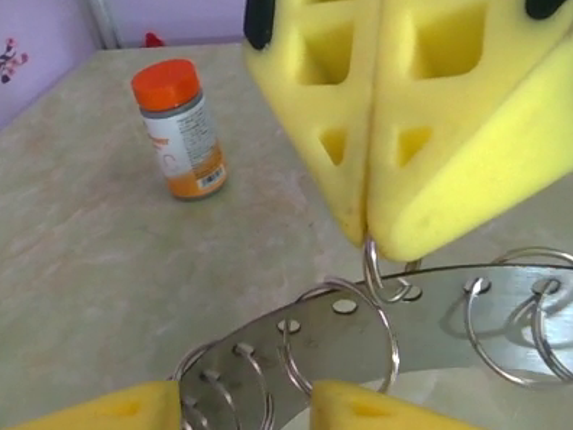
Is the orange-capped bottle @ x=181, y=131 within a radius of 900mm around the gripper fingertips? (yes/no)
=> yes
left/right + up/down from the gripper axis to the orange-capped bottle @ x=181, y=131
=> 51mm to the left, 101mm down
